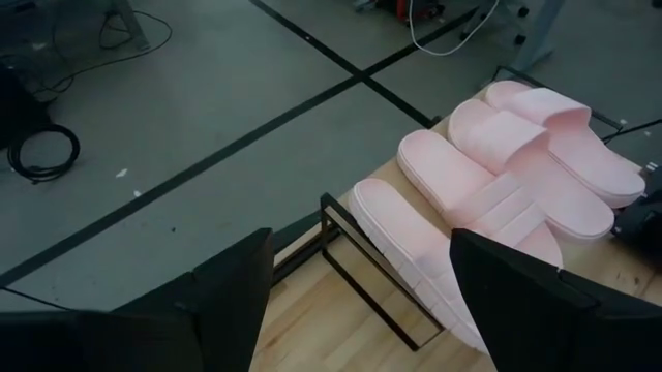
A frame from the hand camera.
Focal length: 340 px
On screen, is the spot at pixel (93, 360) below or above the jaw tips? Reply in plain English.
The spot at pixel (93, 360) appears below the jaw tips in the camera image.
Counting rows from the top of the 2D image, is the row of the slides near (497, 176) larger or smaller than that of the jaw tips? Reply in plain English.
The row number is smaller for the slides near (497, 176).
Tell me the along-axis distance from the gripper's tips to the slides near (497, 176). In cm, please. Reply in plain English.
Counting only the direction the gripper points, the slides near (497, 176) is ahead of the jaw tips by 31.7 cm.
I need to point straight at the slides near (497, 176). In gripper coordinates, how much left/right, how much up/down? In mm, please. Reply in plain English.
Aligning the claw with the slides near (497, 176) in gripper coordinates takes 201 mm right and 77 mm down.
